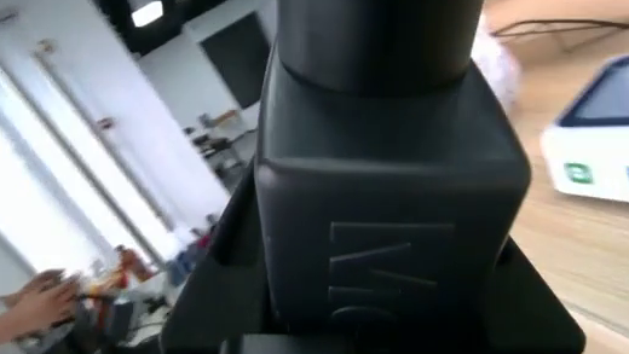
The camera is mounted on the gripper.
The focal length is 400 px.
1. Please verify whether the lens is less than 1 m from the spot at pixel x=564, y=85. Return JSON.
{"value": true}
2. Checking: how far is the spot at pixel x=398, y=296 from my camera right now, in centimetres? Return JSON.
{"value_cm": 6.7}
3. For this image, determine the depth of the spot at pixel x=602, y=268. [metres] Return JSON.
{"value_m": 0.241}
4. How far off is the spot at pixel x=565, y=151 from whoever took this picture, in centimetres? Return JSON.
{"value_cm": 29.8}
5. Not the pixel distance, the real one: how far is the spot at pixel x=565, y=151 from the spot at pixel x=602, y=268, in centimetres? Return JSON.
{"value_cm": 9.6}
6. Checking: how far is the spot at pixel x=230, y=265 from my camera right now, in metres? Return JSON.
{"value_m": 0.080}
